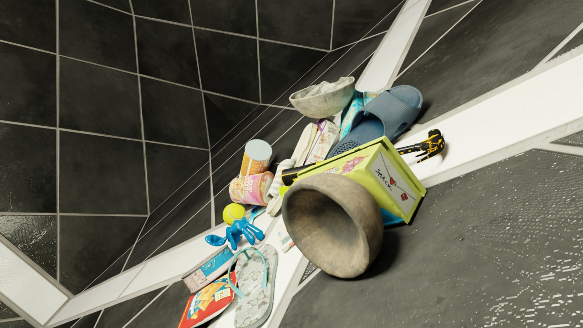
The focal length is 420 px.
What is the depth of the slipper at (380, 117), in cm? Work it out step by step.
Opposite edges: (327, 158), (416, 88)
Real size across the view ≈ 24.3 cm
Size in pixels = √((416 - 327)² + (158 - 88)²) = 113 px
Distance = focal length × real size / size in pixels = 420 × 24.3 / 113 = 90.3 cm
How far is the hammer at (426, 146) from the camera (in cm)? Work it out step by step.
Opposite edges: (283, 184), (444, 140)
Real size across the view ≈ 31.3 cm
Size in pixels = √((444 - 283)² + (184 - 140)²) = 167 px
Distance = focal length × real size / size in pixels = 420 × 31.3 / 167 = 78.7 cm
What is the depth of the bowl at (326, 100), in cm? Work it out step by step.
Opposite edges: (292, 104), (355, 82)
Real size across the view ≈ 17.7 cm
Size in pixels = √((355 - 292)² + (104 - 82)²) = 67 px
Distance = focal length × real size / size in pixels = 420 × 17.7 / 67 = 111.0 cm
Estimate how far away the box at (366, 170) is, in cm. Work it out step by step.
Opposite edges: (299, 171), (409, 221)
Real size across the view ≈ 20.6 cm
Size in pixels = √((409 - 299)² + (221 - 171)²) = 121 px
Distance = focal length × real size / size in pixels = 420 × 20.6 / 121 = 71.5 cm
